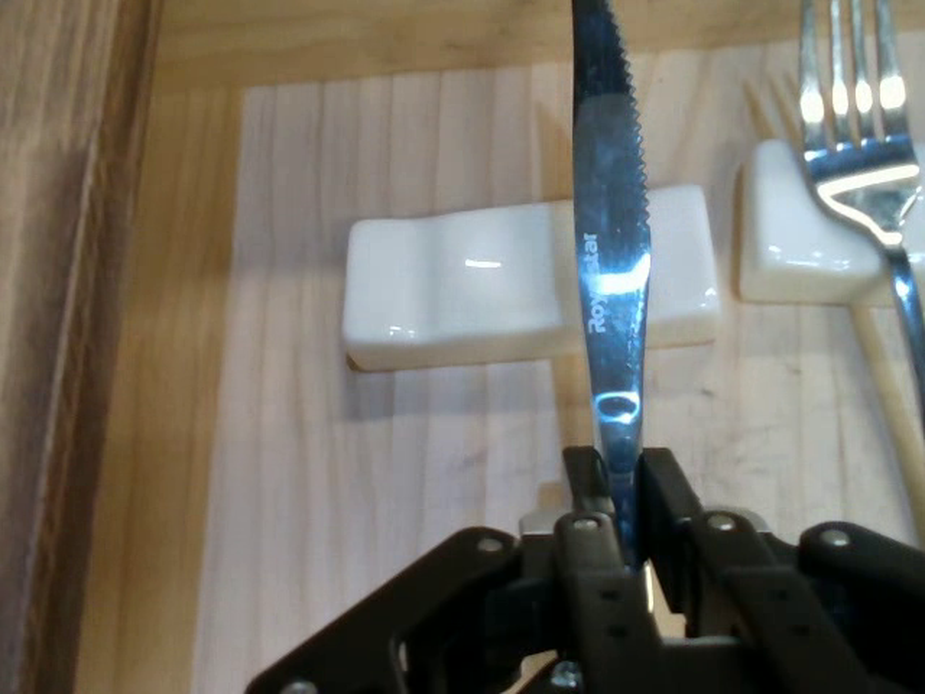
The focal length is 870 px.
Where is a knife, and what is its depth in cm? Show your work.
Position in the image: (610, 217)
Opposite edges: (578, 285), (647, 282)
Size in the image = √((647 - 578)² + (285 - 282)²) = 69 px
True size ≈ 1.4 cm
Distance from the camera = focal length × true size / size in the image = 870 × 1.4 / 69 = 17.7 cm
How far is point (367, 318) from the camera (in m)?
0.248
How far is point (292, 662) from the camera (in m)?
0.104
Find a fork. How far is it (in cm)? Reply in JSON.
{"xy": [860, 101], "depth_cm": 23.0}
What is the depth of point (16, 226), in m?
0.168
